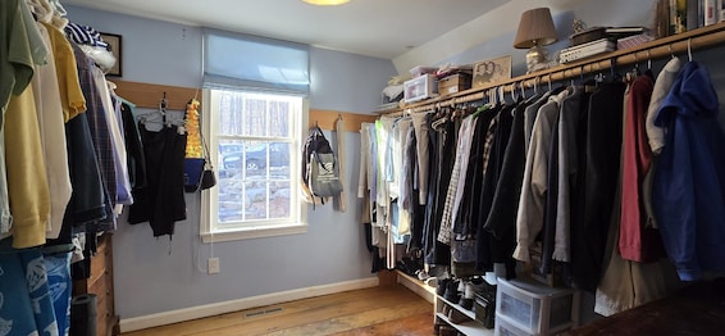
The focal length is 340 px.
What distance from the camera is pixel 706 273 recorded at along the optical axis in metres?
1.24

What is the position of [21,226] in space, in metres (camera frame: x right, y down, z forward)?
(-0.87, 0.15, 0.87)

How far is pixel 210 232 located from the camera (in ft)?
8.49

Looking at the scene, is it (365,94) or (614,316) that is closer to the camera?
(614,316)

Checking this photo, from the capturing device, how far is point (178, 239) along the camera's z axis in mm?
2515

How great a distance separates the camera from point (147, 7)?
221 cm

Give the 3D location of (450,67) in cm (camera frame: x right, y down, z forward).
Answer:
(60, -69, 229)

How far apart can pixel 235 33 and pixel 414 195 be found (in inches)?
71.6

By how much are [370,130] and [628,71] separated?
1.91m

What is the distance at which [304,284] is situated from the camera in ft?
9.62

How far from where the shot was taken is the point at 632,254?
1165 mm

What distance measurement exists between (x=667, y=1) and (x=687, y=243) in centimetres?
96

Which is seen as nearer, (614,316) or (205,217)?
(614,316)

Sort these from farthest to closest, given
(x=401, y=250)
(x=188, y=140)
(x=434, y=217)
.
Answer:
1. (x=401, y=250)
2. (x=188, y=140)
3. (x=434, y=217)

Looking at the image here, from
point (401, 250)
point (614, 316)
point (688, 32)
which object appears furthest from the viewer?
point (401, 250)

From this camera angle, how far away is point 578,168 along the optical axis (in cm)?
136

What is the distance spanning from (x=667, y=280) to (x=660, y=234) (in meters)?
0.31

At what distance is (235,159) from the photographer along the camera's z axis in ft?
8.92

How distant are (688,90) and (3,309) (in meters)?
2.22

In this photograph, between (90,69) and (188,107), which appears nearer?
(90,69)

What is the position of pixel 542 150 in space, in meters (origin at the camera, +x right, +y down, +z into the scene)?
(0.78, -0.07, 1.44)

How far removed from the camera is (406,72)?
3168mm

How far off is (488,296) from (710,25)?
5.25ft
